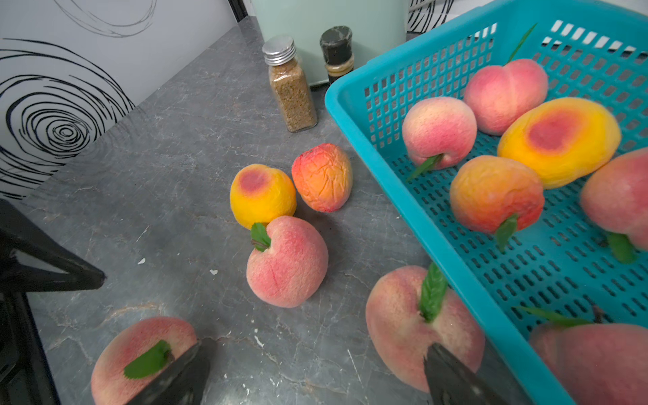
Prompt: how much left or right till im lined up with the ribbed metal lid
No need to be exact.
Response: 0.05 m to the left

Prompt: Estimate the straight-line distance from the gripper tips to the jar. No need to be exact.
Response: 0.29 m

Prompt: From where this photo was taken, how far away is the basket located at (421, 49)? No need to be exact.
Response: 0.24 m

Prompt: In the wrist view, how should the gripper be shifted to sit in line with the basket? No need to be exact.
Response: 0.11 m to the right / 0.12 m up

Prompt: What distance along the pointing axis separates the jaws from the ribbed metal lid? No need to be exact.
Response: 0.26 m

